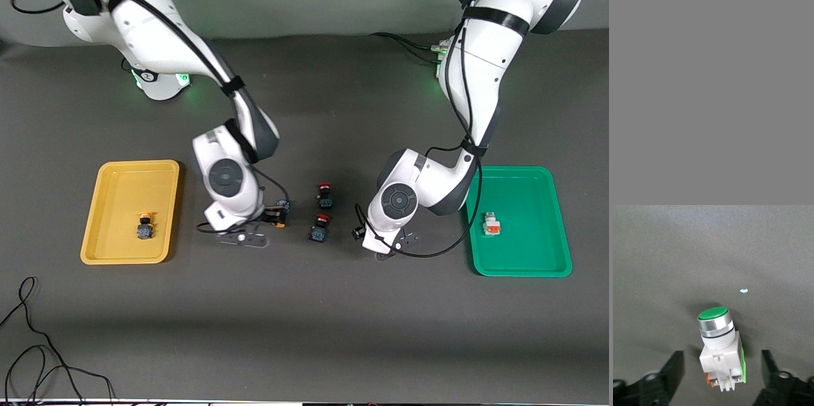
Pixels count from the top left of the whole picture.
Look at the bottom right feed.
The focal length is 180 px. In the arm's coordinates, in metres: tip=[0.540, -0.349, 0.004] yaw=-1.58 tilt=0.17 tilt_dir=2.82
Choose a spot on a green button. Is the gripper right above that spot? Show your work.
Green button: at (720, 348)
Spot straight below the gripper: (723, 365)
Error right in the image ≈ 0.002 m
Error up in the image ≈ 0.029 m
Image right, in the arm's axes = (cos(yaw), sin(yaw)) = (cos(-1.58), sin(-1.58)) = (-0.009, -1.000)
Image up, in the arm's axes = (-sin(yaw), cos(yaw)) = (1.000, -0.009)
Move = error right × image right + error up × image up = 0.002 × (-0.009, -1.000) + 0.029 × (1.000, -0.009) = (0.029, -0.002) m
Target = tip + move = (0.540, -0.349) + (0.029, -0.002) = (0.569, -0.351) m
Distance to move = √(0.029² + (-0.002)²) = 0.029 m
Lined up (within 0.02 m)? 0.029 ≥ 0.02, so no
